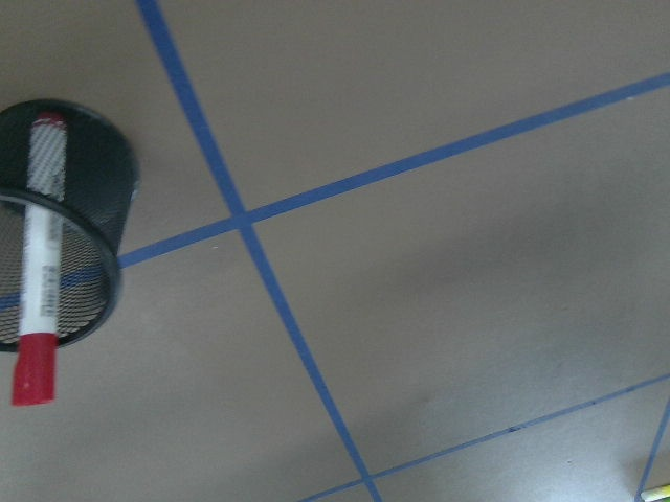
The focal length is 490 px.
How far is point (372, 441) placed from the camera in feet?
1.724

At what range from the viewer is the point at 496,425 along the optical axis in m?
0.567

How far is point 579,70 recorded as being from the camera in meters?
0.334

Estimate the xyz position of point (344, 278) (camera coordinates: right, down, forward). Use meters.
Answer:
(0.008, 0.021, 0.393)

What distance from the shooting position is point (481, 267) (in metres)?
0.422

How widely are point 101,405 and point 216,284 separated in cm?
15.2

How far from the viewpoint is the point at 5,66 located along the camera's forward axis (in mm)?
257

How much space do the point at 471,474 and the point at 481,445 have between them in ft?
0.196

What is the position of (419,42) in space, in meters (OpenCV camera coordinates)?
(0.052, -0.130, 0.299)

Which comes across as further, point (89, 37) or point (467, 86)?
point (467, 86)

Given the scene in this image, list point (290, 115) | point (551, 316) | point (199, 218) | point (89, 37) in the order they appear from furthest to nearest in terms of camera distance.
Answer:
point (551, 316), point (199, 218), point (290, 115), point (89, 37)

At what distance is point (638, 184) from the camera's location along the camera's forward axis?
1.343ft

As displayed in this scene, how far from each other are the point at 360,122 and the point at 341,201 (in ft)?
0.192

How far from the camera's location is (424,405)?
1.686 ft

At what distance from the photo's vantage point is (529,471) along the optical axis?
64.9 centimetres

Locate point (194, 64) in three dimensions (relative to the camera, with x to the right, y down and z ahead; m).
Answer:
(-0.081, -0.108, 0.278)

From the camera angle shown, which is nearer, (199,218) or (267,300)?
(199,218)

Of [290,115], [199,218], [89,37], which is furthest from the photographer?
[199,218]

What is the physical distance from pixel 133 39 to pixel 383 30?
142 millimetres

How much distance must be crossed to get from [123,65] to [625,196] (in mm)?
397

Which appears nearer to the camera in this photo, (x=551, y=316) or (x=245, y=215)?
(x=245, y=215)

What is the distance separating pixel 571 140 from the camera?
1.204ft

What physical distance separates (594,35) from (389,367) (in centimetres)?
31.7
